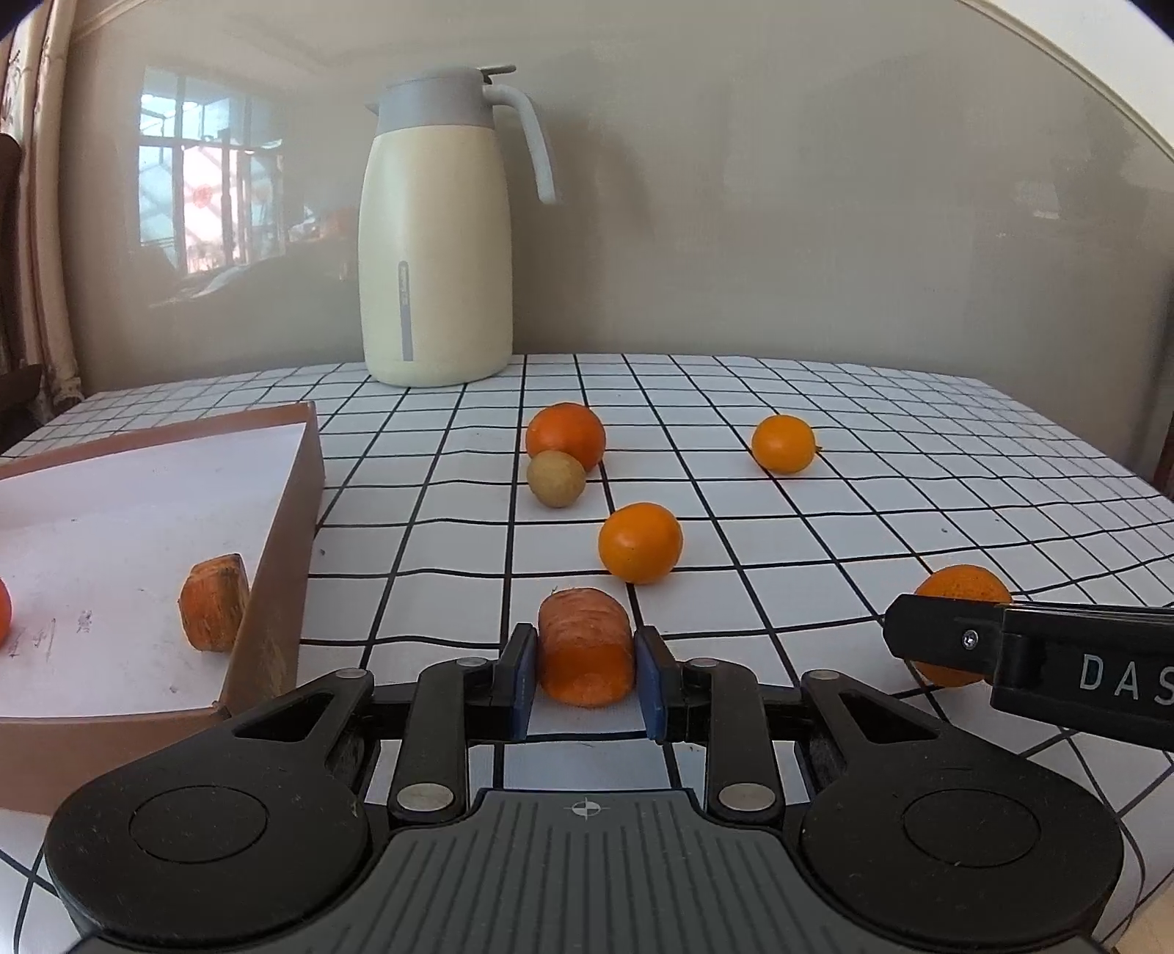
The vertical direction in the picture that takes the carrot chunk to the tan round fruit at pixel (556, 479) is up.
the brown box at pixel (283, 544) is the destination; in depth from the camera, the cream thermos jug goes closer
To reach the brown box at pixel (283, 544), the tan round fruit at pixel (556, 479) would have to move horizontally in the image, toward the left.
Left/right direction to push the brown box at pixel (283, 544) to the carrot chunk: right.
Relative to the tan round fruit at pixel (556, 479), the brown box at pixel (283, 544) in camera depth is closer.
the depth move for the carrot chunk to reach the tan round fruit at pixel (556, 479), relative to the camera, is farther
